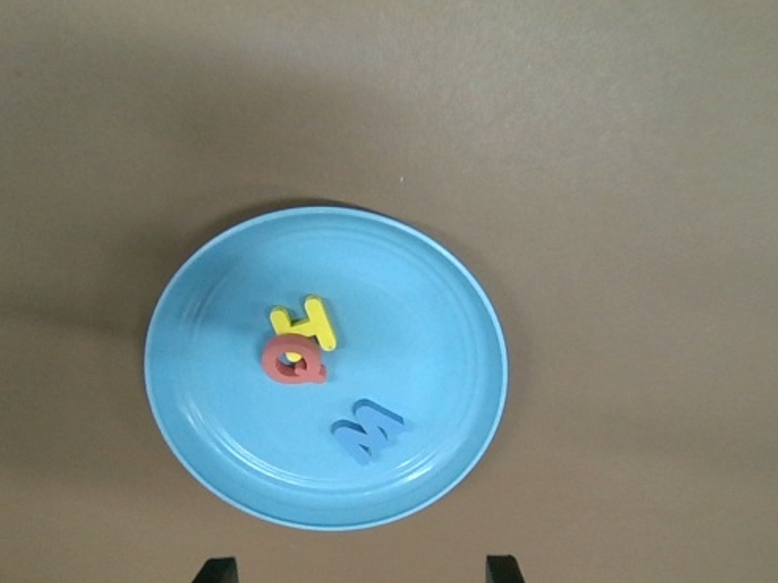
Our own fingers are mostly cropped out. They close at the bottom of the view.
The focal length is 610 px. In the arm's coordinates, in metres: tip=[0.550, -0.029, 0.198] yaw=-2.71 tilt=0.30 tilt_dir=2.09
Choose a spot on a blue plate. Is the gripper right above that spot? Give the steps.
Blue plate: at (418, 361)
Spot straight below the gripper: (369, 320)
Offset right in the image ≈ 0.028 m
Offset up in the image ≈ -0.025 m
Image right, in the arm's axes = (cos(yaw), sin(yaw)) = (cos(-2.71), sin(-2.71)) = (-0.908, -0.418)
Image up, in the arm's axes = (-sin(yaw), cos(yaw)) = (0.418, -0.908)
Move = offset right · image right + offset up · image up = 0.028 · (-0.908, -0.418) + (-0.025) · (0.418, -0.908) = (-0.036, 0.011) m
Target = tip + move = (0.550, -0.029) + (-0.036, 0.011) = (0.514, -0.018) m
Length of the move = √((-0.036)² + 0.011²) = 0.038 m
Lined up (within 0.02 m)? 0.038 ≥ 0.02, so no
